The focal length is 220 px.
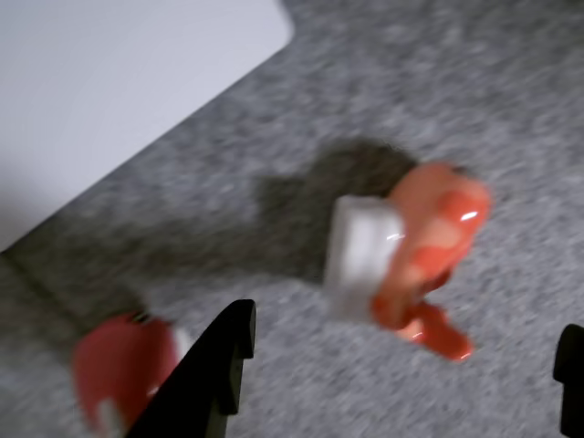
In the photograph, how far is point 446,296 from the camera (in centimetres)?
15.8

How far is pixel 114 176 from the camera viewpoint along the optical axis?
4.49 inches

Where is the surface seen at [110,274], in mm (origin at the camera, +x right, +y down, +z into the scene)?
(-99, 31, 127)

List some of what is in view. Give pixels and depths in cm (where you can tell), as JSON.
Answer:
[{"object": "white card", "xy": [109, 90], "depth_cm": 10.5}, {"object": "bright orange toy shrimp sushi", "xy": [416, 251]}]

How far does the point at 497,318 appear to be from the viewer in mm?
169

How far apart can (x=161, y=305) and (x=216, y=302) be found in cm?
3.2

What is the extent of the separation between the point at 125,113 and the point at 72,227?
0.218ft

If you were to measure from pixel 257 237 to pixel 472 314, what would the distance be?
16.8 centimetres

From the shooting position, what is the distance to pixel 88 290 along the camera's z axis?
12.8cm

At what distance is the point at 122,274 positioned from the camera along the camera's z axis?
128mm

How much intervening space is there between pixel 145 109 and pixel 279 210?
8.3 cm

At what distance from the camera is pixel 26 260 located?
4.68 inches

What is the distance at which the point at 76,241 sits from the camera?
0.12 m

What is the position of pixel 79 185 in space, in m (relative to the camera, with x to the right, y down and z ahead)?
(-0.104, -0.017, 0.113)

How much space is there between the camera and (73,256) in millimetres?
122
